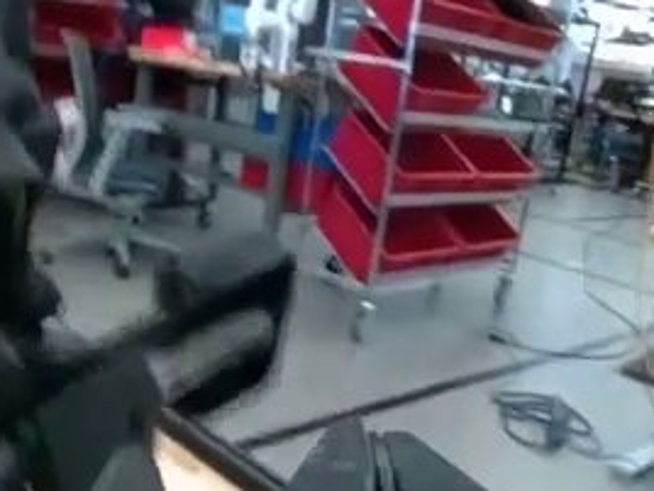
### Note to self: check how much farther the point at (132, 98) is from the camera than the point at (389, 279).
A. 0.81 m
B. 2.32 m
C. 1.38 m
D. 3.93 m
A

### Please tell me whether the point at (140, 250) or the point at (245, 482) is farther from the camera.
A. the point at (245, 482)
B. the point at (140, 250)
B

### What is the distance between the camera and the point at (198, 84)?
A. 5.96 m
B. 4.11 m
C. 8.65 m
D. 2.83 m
B

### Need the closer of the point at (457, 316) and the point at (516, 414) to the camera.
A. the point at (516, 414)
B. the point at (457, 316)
A

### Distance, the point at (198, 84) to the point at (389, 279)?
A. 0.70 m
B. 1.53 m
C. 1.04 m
B

